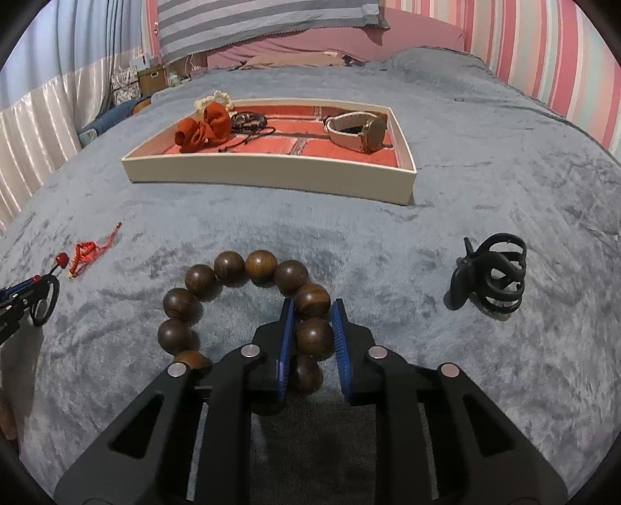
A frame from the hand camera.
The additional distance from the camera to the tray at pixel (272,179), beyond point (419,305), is 7.1 centimeters.
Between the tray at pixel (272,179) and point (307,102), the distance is 24.1 centimeters.
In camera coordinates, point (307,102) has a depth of 35.3 centimeters.
